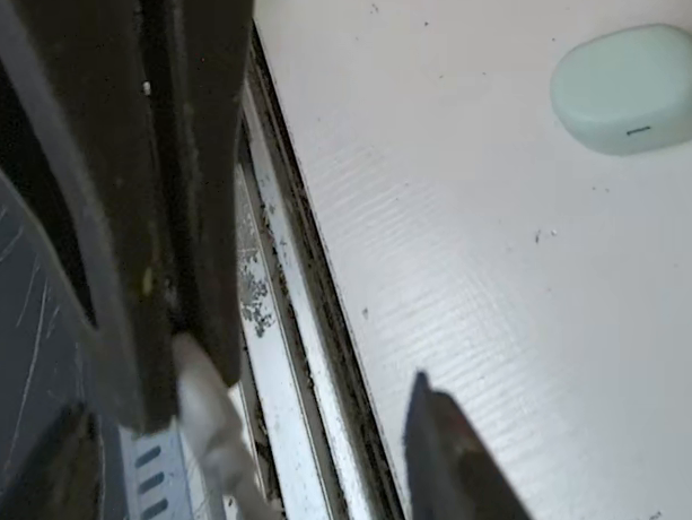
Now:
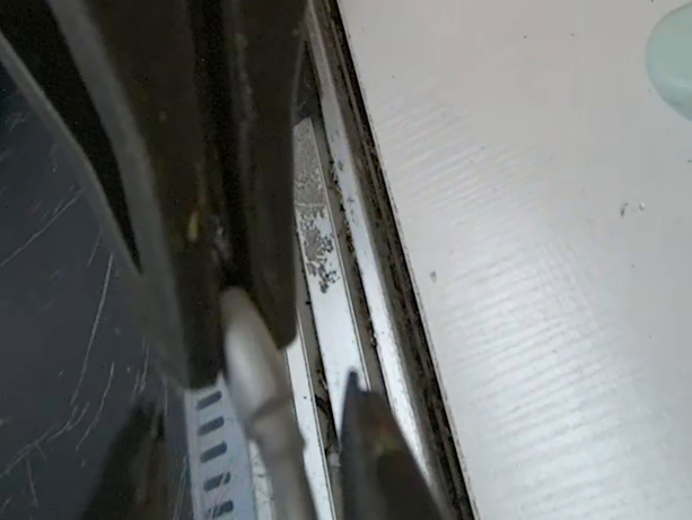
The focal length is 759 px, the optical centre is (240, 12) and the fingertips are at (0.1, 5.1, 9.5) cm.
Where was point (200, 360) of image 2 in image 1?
[154, 406]
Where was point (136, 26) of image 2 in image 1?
[94, 100]
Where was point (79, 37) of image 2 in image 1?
[41, 113]
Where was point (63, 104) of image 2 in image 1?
[17, 173]
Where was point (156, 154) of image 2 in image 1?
[113, 216]
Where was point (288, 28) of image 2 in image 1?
[229, 96]
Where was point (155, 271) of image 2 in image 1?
[112, 325]
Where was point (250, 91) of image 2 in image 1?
[197, 153]
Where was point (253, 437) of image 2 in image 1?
[206, 473]
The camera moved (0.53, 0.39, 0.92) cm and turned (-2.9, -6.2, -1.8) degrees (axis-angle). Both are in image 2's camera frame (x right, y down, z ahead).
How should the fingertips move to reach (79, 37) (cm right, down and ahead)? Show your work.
In image 1: (41, 113)
Lens distortion: small
Corrected for the turn = (41, 113) rotated by (2.9, 6.2, 1.8) degrees = (125, 67)
Parallax in x = 125 - 79 = 46 px
Pixels from centre = 125 - 240 = -115 px
Depth = (focal length × move right - pixels from centre × move ahead) / parallax = (759 × 0.53 - (-115) × 0.92) / 46 = (402.27 - (-105.8)) / 46 = 508.07 / 46 = 11.0 cm
Right of the camera = (x - centre x) × depth / focal length = (79 - 240) × 11.0 / 759 = -2.3 cm
Down from the camera = (y - centre y) × depth / focal length = (37 - 12) × 11.0 / 759 = 0.4 cm
From the fingertips = (right, down, depth) - fingertips = (-2.3, 0.4, 11.0) - (0.1, 5.1, 9.5) = (-2.4, -4.7, 1.5) cm
Between the fingers? no
